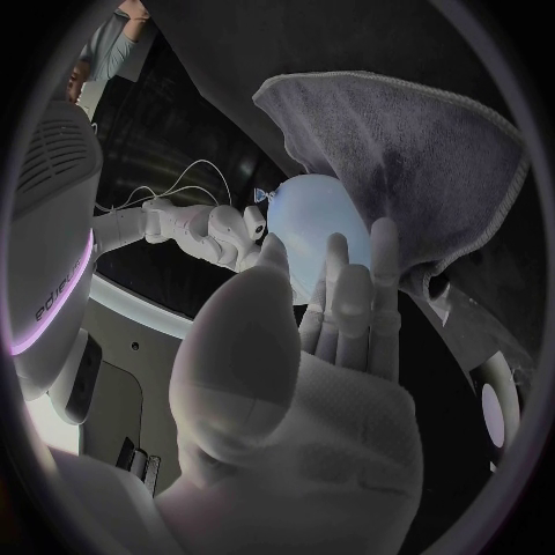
> At what distance from the camera does the surface at (152,248) appear in cm? Roughly is fine.
~113 cm
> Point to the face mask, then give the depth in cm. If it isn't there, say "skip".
skip
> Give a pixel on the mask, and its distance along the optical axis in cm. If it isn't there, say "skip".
skip
> What's the camera's distance to the surface at (364,239) in cm? Roughly is fine.
~15 cm
